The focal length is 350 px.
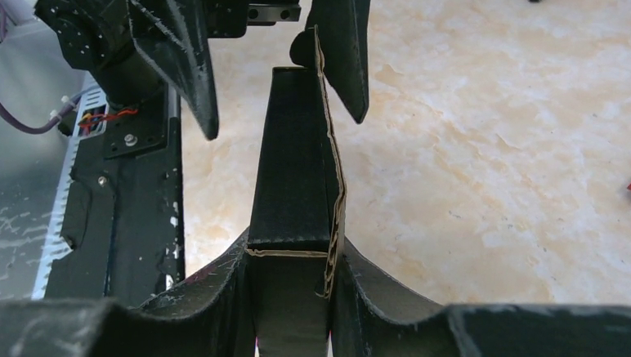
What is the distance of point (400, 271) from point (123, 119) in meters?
0.347

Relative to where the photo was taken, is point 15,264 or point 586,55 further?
point 586,55

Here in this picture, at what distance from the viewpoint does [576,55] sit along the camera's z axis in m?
0.389

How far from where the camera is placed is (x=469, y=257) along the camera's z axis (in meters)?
0.271

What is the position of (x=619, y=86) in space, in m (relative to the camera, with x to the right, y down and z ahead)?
(0.300, -0.091, 0.356)

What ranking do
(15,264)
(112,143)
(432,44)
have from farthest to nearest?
(432,44), (112,143), (15,264)

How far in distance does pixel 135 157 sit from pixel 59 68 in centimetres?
26.2

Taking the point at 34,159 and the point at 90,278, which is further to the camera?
the point at 34,159

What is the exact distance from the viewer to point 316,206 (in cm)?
10.7

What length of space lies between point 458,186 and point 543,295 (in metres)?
0.103

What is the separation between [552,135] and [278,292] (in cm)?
33.2

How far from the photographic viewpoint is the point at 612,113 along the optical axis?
1.106 feet

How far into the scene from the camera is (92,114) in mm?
427

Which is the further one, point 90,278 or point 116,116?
point 116,116

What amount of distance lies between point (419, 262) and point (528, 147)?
0.510ft

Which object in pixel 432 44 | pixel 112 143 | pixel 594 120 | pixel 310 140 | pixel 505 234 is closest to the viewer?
pixel 310 140

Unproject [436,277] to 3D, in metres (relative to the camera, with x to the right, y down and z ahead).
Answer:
(0.091, 0.074, 0.265)

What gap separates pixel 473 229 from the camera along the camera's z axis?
0.285 metres

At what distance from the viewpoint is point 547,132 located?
333 millimetres

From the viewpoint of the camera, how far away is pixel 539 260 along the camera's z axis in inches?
10.38

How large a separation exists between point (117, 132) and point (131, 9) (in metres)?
0.264

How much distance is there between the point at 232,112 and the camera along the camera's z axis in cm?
40.5

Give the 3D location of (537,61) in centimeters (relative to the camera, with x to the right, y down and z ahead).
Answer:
(24.2, -12.7, 39.1)
